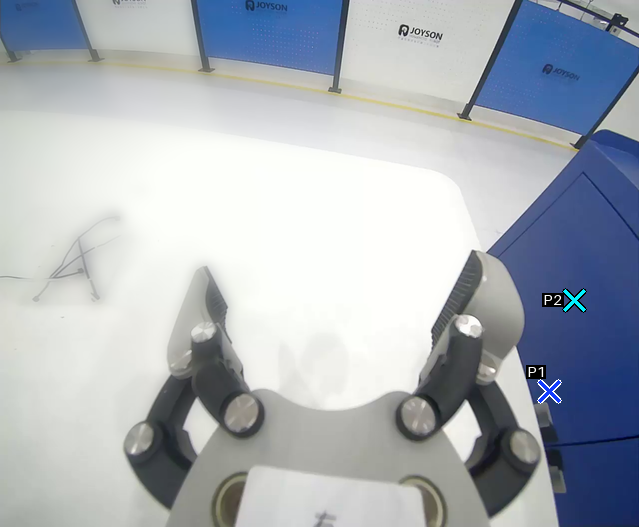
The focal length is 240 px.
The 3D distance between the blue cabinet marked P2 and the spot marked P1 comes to 105 mm.
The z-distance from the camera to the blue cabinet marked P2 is 251 mm.
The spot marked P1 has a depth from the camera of 238 mm.
